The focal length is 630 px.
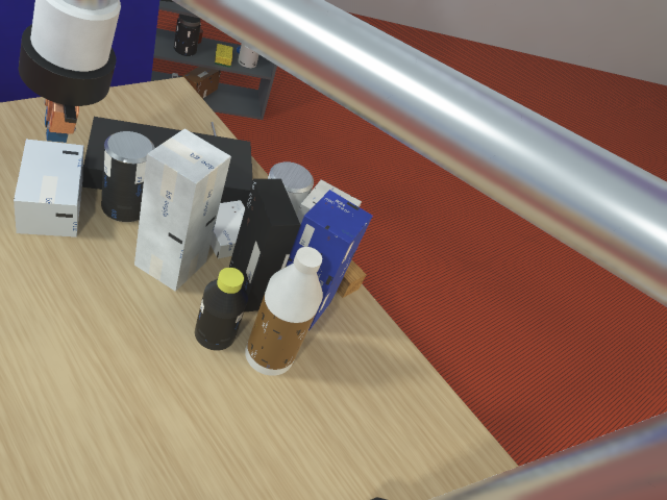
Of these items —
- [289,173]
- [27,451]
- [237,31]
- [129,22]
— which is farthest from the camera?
[129,22]

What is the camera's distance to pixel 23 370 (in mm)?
723

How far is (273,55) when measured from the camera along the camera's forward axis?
0.388 m

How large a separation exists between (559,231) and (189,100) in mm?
974

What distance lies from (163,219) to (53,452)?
0.293m

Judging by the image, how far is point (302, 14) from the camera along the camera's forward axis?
36.9 centimetres

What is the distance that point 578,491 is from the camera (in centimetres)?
35.5

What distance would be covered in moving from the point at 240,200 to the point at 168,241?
197 millimetres

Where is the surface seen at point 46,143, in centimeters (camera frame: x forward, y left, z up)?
(88.8, 40.8, 15.2)

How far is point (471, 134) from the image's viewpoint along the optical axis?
314mm

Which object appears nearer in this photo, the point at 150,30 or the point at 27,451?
the point at 27,451

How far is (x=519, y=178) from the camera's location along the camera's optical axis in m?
0.304

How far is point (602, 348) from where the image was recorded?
7.102 feet

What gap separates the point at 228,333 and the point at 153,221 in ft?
0.564

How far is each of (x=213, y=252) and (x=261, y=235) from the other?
0.555ft

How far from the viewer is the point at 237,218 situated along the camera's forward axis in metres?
0.950

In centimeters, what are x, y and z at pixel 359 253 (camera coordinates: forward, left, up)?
(211.9, -8.6, -1.2)

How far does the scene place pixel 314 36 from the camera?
1.190 feet

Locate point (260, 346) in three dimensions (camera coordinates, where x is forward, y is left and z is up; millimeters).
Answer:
(783, 92, -121)

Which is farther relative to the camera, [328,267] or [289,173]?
[289,173]

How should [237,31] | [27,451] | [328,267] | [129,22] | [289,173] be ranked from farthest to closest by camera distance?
[129,22] > [289,173] > [328,267] > [27,451] > [237,31]

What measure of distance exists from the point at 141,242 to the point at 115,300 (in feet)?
0.274

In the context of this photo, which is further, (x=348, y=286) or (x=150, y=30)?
(x=150, y=30)
